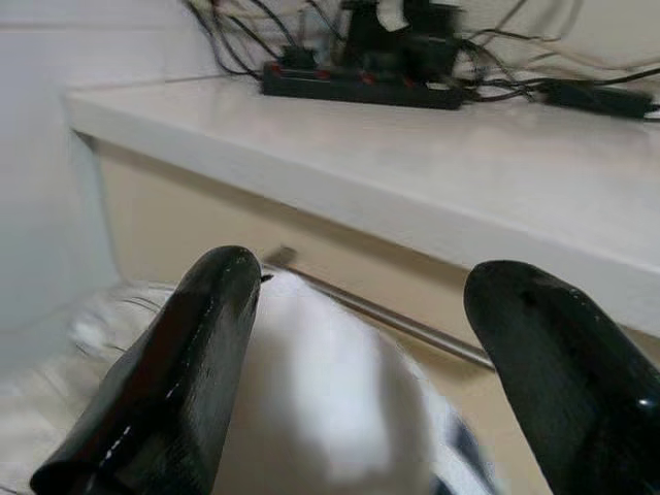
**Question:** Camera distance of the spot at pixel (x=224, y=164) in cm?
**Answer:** about 31.1cm

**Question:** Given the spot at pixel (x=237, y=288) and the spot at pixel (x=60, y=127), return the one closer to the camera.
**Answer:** the spot at pixel (x=237, y=288)

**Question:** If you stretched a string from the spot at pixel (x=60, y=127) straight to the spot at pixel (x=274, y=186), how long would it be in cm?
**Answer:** about 23.0cm

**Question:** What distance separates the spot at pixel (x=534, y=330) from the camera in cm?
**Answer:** about 7.5cm

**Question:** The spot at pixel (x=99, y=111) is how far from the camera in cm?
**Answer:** about 36.2cm

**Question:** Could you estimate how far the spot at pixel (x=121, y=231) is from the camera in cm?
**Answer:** about 40.5cm

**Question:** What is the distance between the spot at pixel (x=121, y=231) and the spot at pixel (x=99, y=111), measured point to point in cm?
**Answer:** about 11.1cm

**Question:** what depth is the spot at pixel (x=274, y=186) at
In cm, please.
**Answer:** about 29.2cm

